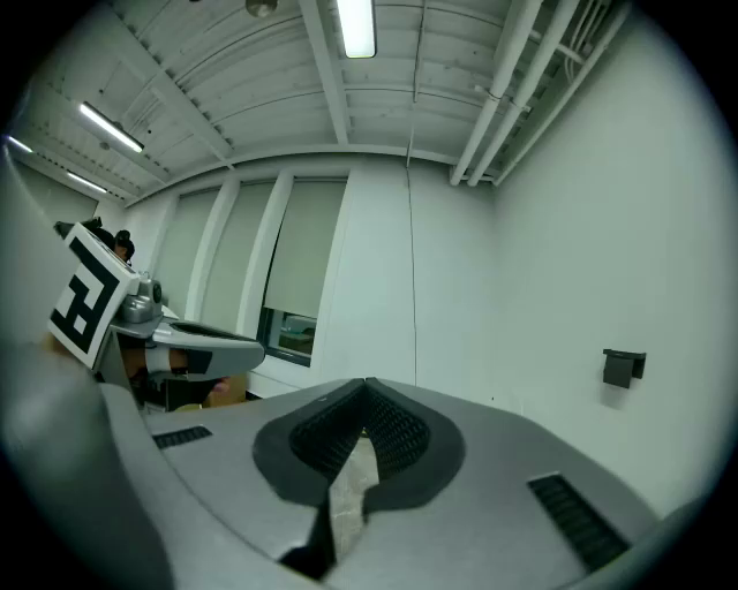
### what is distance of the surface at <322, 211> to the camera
1.845m

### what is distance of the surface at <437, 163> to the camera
1.645m

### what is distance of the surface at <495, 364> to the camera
1.240m

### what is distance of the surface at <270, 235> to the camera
1.770m

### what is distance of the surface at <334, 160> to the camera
1.727m

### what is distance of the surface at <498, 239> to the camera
1.477m

